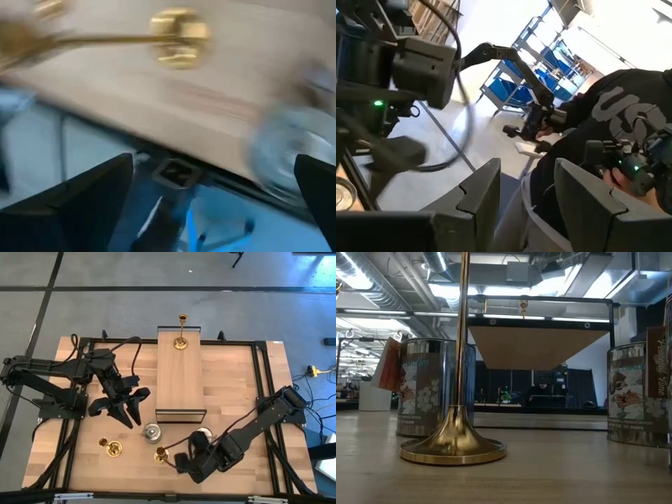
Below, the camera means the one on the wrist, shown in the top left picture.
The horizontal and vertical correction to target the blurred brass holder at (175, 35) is 3 centimetres to the left and 6 centimetres up.
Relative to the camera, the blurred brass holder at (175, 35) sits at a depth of 25 centimetres.
